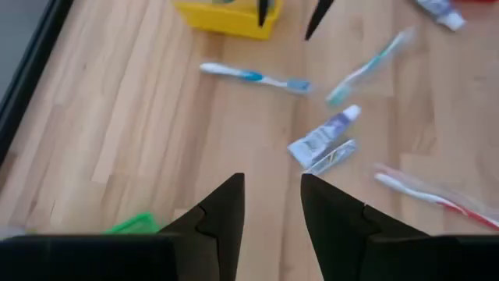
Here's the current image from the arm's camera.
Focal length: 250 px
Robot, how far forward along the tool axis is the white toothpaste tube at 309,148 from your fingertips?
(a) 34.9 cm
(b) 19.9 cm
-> b
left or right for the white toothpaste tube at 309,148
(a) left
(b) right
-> b
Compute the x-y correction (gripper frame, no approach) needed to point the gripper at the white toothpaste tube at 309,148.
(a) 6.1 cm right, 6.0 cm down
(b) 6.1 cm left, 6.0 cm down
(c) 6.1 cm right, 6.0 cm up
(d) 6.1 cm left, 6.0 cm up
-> a
